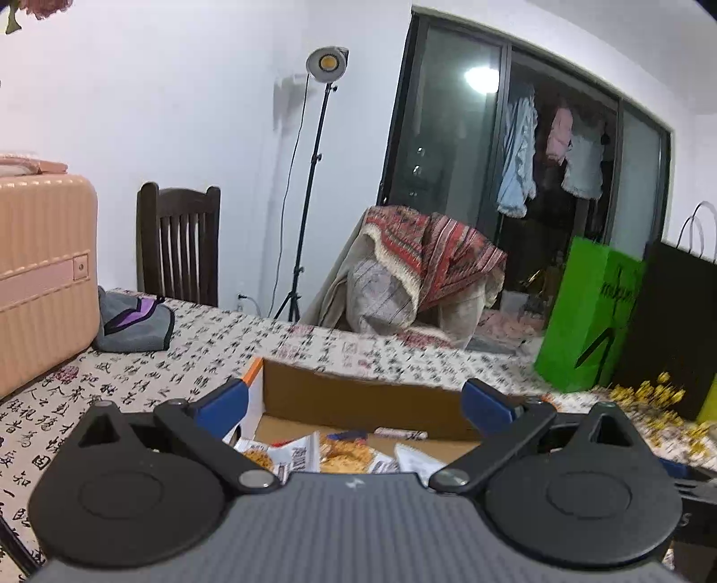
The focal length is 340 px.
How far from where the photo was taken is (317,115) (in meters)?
1.51

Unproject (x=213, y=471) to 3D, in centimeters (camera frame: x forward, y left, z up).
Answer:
(6.1, 3.1, -3.7)

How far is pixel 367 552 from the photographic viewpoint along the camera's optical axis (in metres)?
0.04

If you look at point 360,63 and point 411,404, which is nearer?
point 411,404

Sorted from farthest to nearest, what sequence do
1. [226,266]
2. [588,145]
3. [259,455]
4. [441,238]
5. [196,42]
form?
[588,145], [226,266], [441,238], [196,42], [259,455]

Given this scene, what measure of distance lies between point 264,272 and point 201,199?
2.979ft

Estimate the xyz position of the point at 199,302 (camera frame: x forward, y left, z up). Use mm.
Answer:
(994, 501, -10)

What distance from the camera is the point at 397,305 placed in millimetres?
1045

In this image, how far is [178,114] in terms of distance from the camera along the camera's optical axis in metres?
0.70

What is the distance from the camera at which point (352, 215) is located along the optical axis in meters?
1.76

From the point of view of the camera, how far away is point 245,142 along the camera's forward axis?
1227mm

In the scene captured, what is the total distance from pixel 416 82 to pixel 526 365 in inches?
70.51

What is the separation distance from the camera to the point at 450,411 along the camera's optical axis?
34.2cm

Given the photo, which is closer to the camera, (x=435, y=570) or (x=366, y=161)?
(x=435, y=570)

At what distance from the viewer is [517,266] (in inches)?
125.15

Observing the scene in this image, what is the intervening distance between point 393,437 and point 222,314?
39.8cm

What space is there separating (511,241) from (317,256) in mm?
2194

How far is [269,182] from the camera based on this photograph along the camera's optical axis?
65.99 inches

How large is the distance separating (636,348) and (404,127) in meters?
1.71

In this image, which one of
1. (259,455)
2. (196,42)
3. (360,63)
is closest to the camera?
(259,455)

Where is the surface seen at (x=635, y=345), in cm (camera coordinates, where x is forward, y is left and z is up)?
(48.8, -55.4, -9.3)

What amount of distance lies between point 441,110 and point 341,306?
1.42m

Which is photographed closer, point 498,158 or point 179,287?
point 179,287
